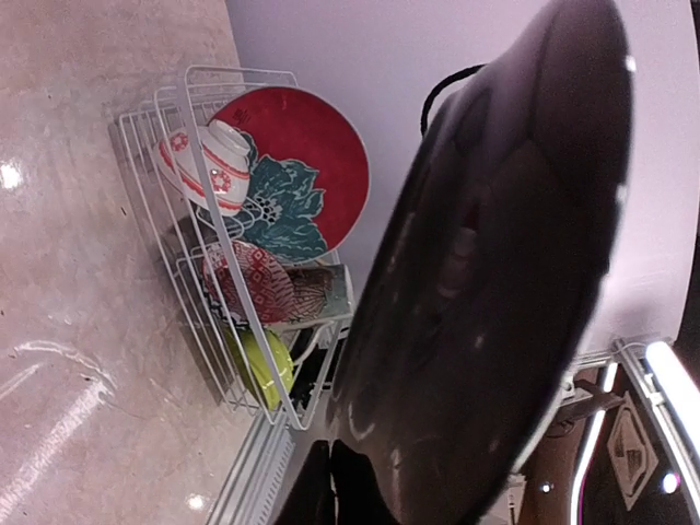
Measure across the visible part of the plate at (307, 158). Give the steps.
Real size ≈ 20.5 cm
Edge pixels: (277, 86), (320, 256)
Size in the image = √((320 - 277)² + (256 - 86)²) = 175 px
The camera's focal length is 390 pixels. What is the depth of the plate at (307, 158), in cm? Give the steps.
Distance = focal length × real size / size in the image = 390 × 20.5 / 175 = 45.7 cm
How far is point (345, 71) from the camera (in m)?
0.655
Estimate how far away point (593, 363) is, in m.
0.827
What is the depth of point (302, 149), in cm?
42.5
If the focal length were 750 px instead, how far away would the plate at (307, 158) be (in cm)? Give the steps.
Distance = focal length × real size / size in the image = 750 × 20.5 / 175 = 87.9 cm
